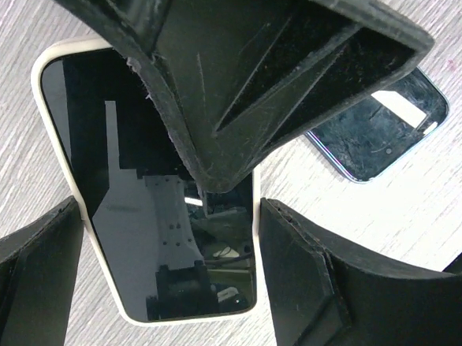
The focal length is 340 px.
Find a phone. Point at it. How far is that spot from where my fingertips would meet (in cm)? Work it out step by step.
Where the fingertips would meet: pixel (176, 206), depth ≈ 14.9 cm
Phone: pixel (370, 135), depth ≈ 20.3 cm
Forward = object depth - fingertip depth = 20.3 - 14.9 = 5.4 cm
Right of the fingertips ≈ 11.5 cm
Down from the fingertips ≈ -3.6 cm
Total distance = sqrt(forward^2 + right^2 + down^2) = sqrt(5.4^2 + 11.5^2 + (-3.6)^2) = 13.2 cm
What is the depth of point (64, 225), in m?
0.115
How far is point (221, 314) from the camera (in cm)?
17.7
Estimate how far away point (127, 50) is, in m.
0.061
